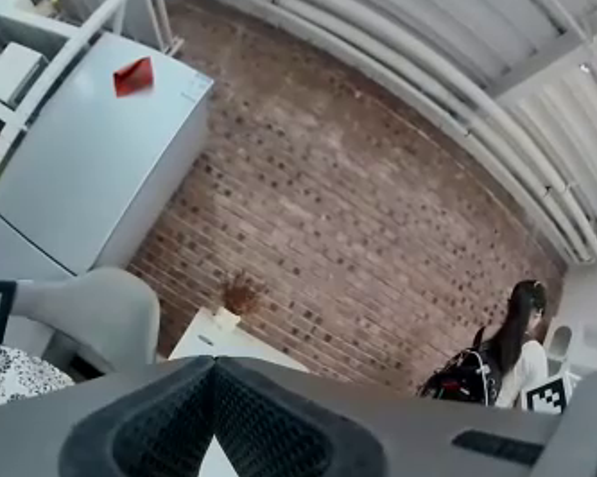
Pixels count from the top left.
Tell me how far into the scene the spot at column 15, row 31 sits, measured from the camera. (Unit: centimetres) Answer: Depth: 64.3 centimetres.
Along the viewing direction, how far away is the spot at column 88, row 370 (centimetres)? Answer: About 113.0 centimetres from the camera.
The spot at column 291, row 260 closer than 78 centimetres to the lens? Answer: no
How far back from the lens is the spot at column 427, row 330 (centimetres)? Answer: Looks like 183.1 centimetres.
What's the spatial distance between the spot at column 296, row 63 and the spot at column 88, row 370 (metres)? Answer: Straight line: 2.328 metres.
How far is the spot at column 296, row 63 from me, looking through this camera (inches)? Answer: Around 65.5 inches.
